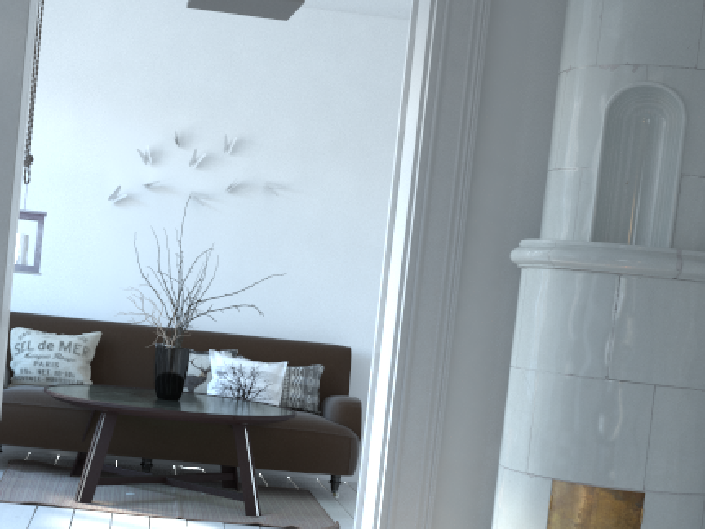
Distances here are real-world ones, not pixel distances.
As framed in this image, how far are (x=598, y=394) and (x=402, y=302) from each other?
78 centimetres

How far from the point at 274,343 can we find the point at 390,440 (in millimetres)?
3804

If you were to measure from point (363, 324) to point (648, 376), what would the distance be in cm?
461

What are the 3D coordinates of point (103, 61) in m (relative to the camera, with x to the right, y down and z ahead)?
(-1.47, -1.20, 8.61)

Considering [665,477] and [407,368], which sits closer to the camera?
[665,477]

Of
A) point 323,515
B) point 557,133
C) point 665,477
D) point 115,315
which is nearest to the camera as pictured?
point 665,477

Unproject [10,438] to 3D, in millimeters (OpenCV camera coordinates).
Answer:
(-1818, 921, 7554)

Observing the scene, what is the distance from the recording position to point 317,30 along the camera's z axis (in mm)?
8810

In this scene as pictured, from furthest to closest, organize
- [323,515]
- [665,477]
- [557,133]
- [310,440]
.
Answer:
[310,440] > [323,515] > [557,133] > [665,477]

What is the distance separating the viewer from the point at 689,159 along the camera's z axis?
14.3ft

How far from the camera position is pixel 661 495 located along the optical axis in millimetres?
4293

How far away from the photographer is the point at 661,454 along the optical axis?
429 cm

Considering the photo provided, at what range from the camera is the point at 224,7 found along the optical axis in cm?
322

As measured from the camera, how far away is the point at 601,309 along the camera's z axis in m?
4.33

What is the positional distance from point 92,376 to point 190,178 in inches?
52.5

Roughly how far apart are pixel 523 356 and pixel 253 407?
316 centimetres

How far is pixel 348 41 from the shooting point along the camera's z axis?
8.83 metres

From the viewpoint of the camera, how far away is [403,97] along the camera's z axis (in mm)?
5094

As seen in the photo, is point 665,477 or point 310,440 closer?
point 665,477

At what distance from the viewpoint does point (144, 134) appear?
8.64 m

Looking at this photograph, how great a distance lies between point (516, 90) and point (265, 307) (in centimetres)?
408

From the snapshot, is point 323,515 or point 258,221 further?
point 258,221

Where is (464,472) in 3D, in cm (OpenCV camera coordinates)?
(38, 70, 485)
